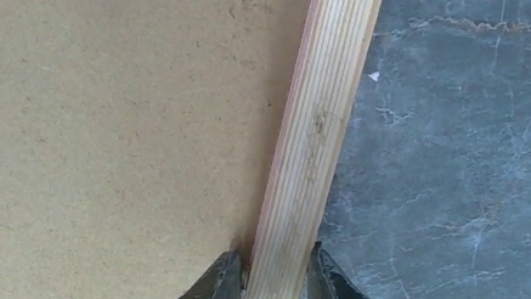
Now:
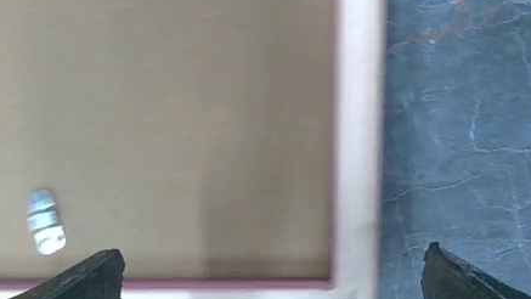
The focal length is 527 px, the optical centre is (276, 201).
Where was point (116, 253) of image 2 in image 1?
on the gripper
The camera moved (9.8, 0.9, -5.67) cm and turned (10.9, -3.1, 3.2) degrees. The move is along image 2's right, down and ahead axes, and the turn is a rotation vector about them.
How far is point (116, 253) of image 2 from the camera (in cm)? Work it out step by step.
In image 1: it moves with the camera, so can't triangulate
Depth by eye ≈ 14.3 cm
